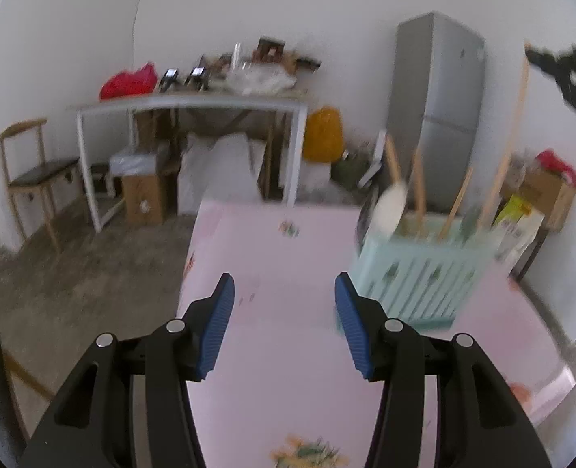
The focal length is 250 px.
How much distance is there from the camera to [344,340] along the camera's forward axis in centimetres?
28.4

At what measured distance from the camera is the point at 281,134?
1.703 m

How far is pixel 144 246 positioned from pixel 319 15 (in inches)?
87.13

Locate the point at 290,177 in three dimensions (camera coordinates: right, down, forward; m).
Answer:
(0.012, -0.236, 1.024)

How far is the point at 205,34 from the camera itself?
156.5cm

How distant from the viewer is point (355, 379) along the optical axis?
23.7 cm

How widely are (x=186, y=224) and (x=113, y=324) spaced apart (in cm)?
74.2

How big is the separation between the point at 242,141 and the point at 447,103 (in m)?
1.544

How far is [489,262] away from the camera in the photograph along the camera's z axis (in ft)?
0.769

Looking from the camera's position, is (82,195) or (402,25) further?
(402,25)

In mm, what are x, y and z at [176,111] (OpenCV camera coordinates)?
(-963, -1048, 1805)

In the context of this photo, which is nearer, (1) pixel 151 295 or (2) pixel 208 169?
(1) pixel 151 295

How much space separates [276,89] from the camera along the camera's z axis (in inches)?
35.29

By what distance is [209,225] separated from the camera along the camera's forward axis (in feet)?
1.603

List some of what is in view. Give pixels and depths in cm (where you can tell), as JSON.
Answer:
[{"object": "printed drawing", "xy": [309, 459]}, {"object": "pale spoon", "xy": [390, 207], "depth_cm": 21.6}, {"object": "pink tabletop", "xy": [284, 386], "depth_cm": 22.6}, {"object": "long chopstick", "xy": [501, 172]}]

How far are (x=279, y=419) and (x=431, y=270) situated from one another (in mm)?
220

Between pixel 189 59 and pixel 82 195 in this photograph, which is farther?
pixel 189 59

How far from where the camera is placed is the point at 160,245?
1.145 metres
